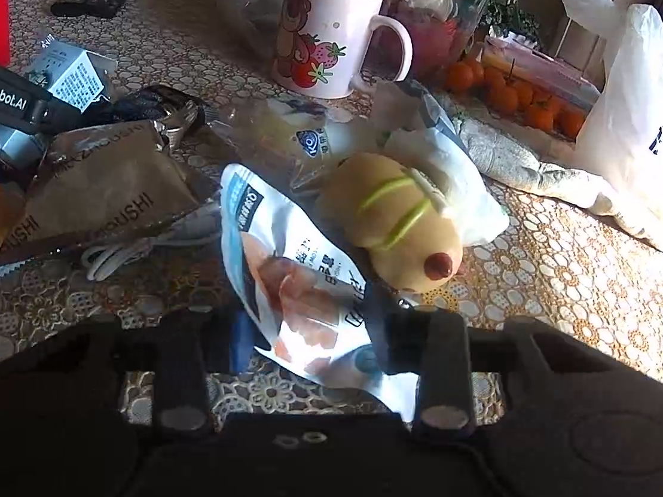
Q: How much is the width of the toy at pixel (x=385, y=207), in centimetres? A rough figure will do.
A: 4
Q: Depth check: which is nearer the camera, the snack packet at pixel (x=107, y=183) or the pink bear mug?
A: snack packet
Q: Looking at this photo, what's the depth of the toy at pixel (x=385, y=207), in centimetres? A rough figure will do.
A: 19
Q: What's the span of the toy at pixel (x=385, y=207) along its longest direction, in centimetres? A rough figure will do.
A: 7
